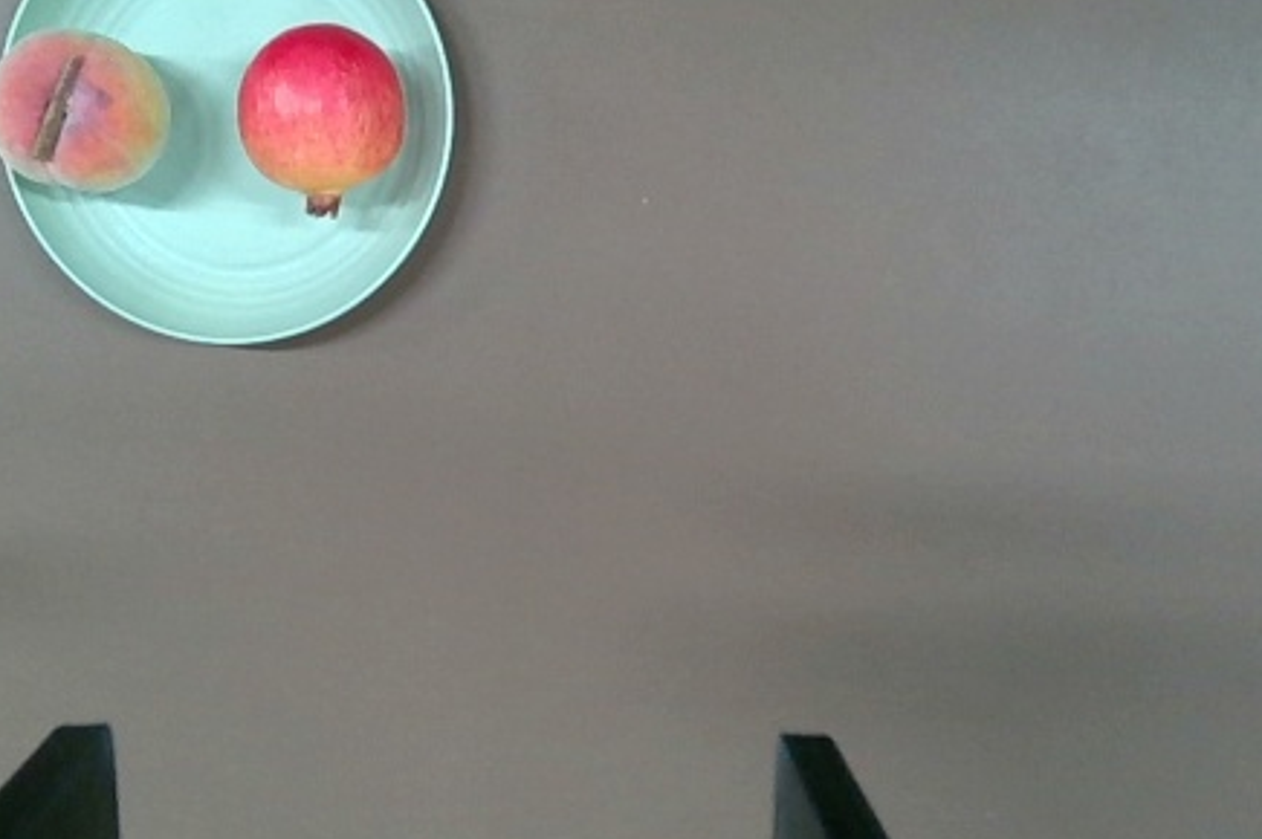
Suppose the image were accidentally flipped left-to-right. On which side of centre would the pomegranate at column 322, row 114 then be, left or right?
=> right
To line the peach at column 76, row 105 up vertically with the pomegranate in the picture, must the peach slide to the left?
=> no
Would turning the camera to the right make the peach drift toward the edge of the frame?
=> yes
